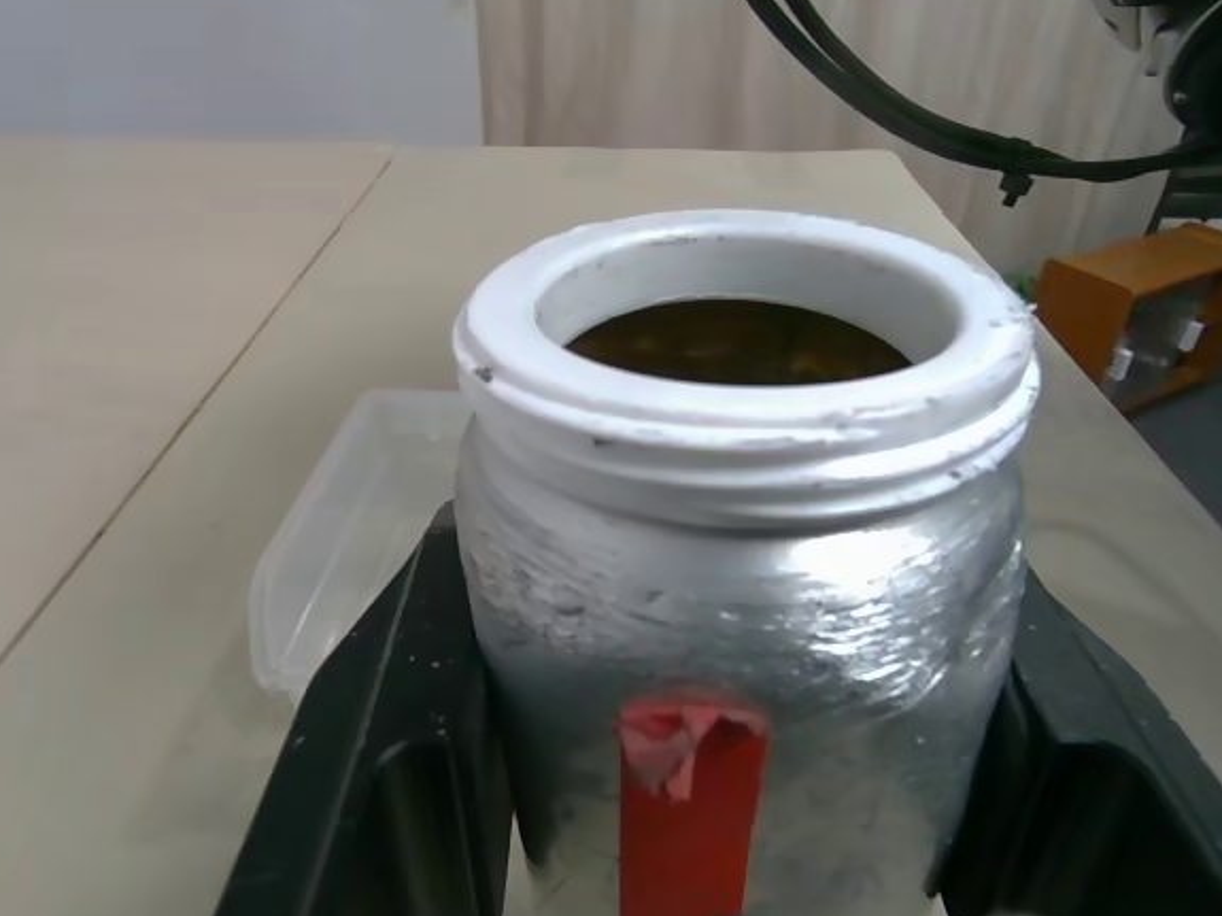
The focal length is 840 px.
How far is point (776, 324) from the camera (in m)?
0.074
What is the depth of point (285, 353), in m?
0.385
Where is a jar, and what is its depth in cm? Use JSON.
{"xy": [798, 547], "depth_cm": 5.3}
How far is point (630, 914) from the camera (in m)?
0.067
